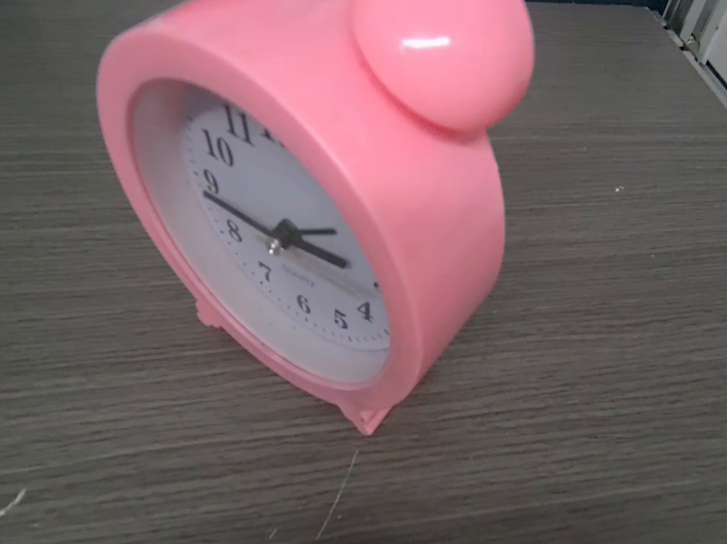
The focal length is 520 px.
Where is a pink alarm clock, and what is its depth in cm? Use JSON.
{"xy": [304, 103], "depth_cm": 9.0}
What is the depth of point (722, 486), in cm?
17.4
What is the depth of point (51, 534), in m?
0.14
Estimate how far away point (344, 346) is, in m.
0.15
